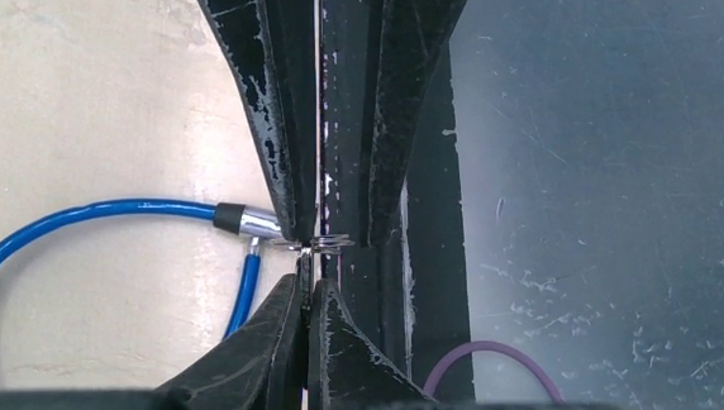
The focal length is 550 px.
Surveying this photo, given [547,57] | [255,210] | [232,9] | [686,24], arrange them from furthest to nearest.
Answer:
1. [686,24]
2. [547,57]
3. [255,210]
4. [232,9]

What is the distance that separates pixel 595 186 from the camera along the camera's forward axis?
18.52 inches

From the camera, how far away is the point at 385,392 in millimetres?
75

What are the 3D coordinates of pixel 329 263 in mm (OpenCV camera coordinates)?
(-25, 45, 414)

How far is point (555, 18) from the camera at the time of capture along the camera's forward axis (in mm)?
513

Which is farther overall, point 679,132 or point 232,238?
point 679,132

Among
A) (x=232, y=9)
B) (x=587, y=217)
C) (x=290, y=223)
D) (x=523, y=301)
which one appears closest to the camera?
(x=232, y=9)

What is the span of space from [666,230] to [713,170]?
81mm

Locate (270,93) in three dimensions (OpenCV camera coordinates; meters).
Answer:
(-0.015, -0.018, 0.088)

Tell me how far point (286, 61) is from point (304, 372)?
0.220 ft

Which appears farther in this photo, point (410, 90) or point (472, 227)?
point (472, 227)

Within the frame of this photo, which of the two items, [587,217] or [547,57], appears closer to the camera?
[587,217]

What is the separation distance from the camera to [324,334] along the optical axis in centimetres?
10.0

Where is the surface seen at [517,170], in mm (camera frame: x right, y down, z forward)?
(130, -29, 463)

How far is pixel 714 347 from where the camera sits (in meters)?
0.447

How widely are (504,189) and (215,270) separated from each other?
24.1cm

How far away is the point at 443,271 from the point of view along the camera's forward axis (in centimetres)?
42.8

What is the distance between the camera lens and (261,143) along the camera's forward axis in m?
0.094

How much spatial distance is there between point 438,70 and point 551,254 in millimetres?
183

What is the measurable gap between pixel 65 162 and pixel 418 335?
0.302 metres

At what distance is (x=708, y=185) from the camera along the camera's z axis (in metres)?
0.490

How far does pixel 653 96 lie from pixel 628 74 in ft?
0.101

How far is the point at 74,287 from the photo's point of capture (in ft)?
1.268
